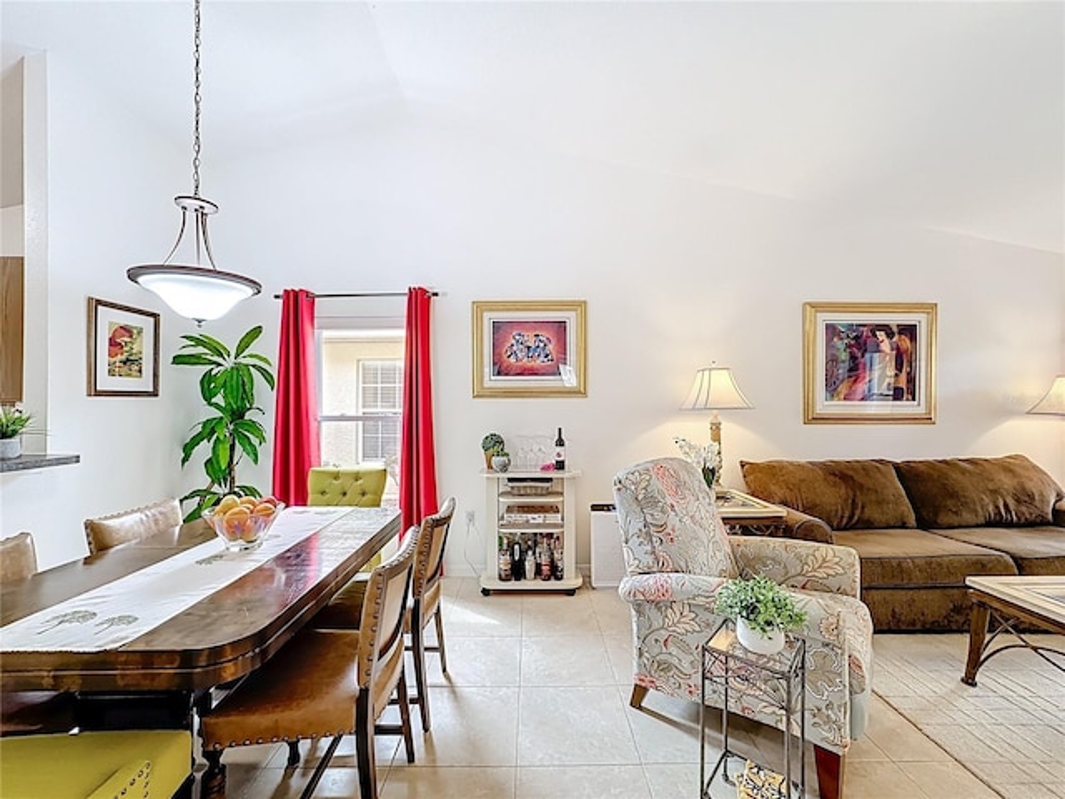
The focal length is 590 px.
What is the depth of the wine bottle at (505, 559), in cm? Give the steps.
Edge pixels: (505, 536), (505, 581)
True span: about 31.2 cm
Span in the image = 581 - 536 = 45 px
Depth = focal length * true span / span in the image = 590 * 31.2 / 45 = 409.1 cm
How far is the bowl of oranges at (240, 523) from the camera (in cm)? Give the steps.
Edge pixels: (205, 513), (280, 512)
True span: about 28.7 cm
Span in the image = sqrt((280 - 205)^2 + (513 - 512)^2) = 75 px
Depth = focal length * true span / span in the image = 590 * 28.7 / 75 = 225.8 cm
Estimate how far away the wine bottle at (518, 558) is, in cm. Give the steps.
Edge pixels: (517, 539), (518, 581)
True span: about 28.7 cm
Span in the image = sqrt((518 - 517)^2 + (581 - 539)^2) = 42 px
Depth = focal length * true span / span in the image = 590 * 28.7 / 42 = 403.2 cm
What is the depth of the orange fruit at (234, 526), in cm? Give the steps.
Edge pixels: (236, 506), (236, 541)
True span: about 13.3 cm
Span in the image = 541 - 506 = 35 px
Depth = focal length * true span / span in the image = 590 * 13.3 / 35 = 224.2 cm
